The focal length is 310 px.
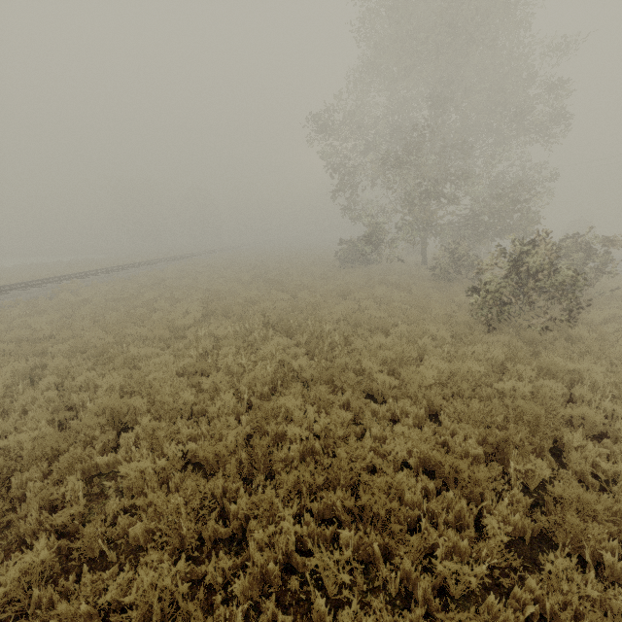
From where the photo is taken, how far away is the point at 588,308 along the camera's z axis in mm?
11672

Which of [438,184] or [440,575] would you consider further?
[438,184]

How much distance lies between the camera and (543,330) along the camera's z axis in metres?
9.73

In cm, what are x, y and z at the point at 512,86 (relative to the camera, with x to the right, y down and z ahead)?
(1255, -1394, 1936)

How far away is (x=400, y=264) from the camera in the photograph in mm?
25250

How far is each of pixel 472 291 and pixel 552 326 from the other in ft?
8.50

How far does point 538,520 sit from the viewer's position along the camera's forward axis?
4023 mm

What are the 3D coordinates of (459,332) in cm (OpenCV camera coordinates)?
(478, 70, 1002)

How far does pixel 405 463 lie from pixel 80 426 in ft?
18.9

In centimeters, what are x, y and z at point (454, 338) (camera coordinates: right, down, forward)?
(466, 90, 1010)

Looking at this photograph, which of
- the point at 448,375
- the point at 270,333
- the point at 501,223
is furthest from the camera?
the point at 501,223

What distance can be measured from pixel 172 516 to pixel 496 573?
3702 mm

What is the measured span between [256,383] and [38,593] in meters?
4.38

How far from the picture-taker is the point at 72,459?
16.2 ft

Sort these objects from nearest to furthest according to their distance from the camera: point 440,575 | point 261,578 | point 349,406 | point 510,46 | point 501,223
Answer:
point 440,575 < point 261,578 < point 349,406 < point 501,223 < point 510,46

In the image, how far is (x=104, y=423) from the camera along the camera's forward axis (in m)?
5.69

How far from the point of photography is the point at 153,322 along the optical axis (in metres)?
11.9

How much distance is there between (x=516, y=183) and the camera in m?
17.6

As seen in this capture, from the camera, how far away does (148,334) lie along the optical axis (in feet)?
32.6

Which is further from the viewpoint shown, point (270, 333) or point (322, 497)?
point (270, 333)

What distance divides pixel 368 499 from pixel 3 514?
4679 mm
